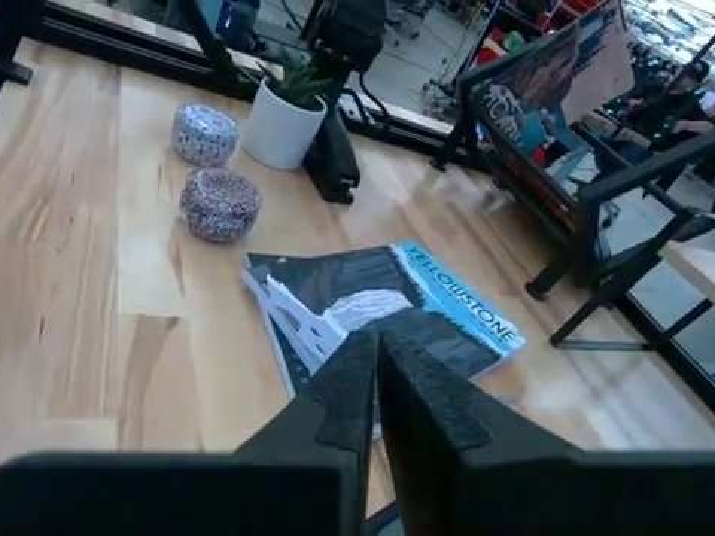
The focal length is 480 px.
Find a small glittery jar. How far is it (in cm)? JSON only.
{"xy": [219, 194], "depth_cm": 37.4}
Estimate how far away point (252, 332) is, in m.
0.335
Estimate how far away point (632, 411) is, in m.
0.471
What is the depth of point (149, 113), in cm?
49.8
